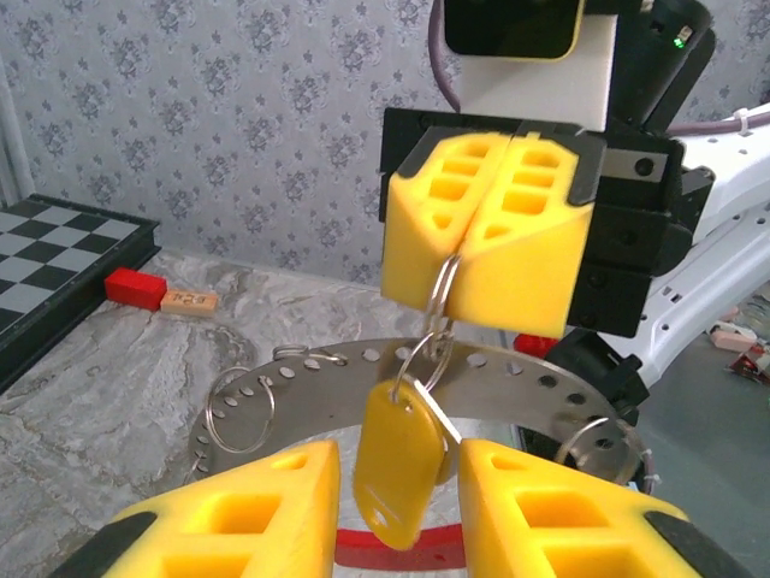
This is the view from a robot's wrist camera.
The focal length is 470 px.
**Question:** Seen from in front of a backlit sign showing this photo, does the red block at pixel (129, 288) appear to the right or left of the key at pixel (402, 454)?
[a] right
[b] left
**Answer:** [b]

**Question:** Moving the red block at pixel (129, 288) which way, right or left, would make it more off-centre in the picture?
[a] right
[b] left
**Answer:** [b]

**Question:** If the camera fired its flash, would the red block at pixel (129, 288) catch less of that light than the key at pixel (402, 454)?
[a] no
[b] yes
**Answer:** [b]

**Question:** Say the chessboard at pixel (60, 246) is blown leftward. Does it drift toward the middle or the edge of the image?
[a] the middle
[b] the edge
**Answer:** [b]

